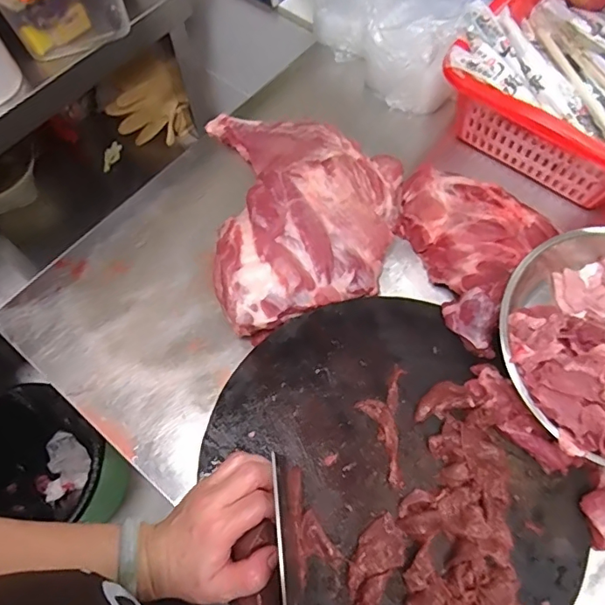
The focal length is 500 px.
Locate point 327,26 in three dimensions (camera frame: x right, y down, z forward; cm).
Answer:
(3.4, -37.6, 68.5)

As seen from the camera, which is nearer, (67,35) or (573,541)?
(573,541)

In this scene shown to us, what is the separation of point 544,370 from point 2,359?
1.264 m

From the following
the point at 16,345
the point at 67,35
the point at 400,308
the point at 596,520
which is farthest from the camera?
the point at 67,35

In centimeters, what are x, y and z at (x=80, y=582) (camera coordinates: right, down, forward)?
(-12.2, 15.4, 27.6)

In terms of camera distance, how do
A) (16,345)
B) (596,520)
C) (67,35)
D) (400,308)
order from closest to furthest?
(596,520), (400,308), (16,345), (67,35)

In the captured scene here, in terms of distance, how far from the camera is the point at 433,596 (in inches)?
15.59

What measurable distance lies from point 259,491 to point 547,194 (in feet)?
1.569

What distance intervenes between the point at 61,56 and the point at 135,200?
0.320 metres

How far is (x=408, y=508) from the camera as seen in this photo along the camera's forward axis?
0.426 metres

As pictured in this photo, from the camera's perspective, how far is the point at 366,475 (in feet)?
1.460

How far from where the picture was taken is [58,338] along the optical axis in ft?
1.848

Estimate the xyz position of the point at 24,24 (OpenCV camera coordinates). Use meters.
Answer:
(-0.405, -0.407, 0.733)

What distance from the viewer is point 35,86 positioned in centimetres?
75.3

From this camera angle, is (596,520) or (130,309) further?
(130,309)

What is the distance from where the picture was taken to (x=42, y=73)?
2.555ft

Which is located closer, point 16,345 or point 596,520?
point 596,520

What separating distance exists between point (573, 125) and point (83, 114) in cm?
100.4

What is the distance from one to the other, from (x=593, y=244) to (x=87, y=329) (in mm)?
530

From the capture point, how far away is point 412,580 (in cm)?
40.2

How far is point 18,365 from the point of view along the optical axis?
4.184ft

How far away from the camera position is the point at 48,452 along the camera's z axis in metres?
1.175

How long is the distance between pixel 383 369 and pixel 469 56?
1.126 feet
